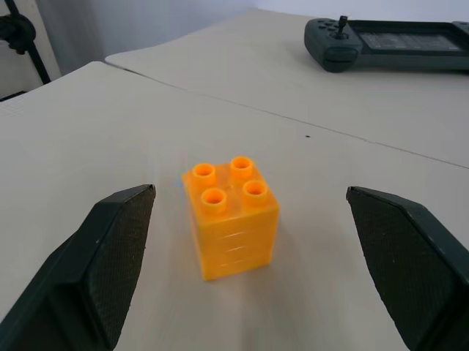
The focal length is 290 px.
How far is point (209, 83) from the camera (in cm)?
29.8
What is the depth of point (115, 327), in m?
0.066
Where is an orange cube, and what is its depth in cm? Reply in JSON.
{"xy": [232, 216], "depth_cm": 10.9}
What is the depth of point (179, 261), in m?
0.135
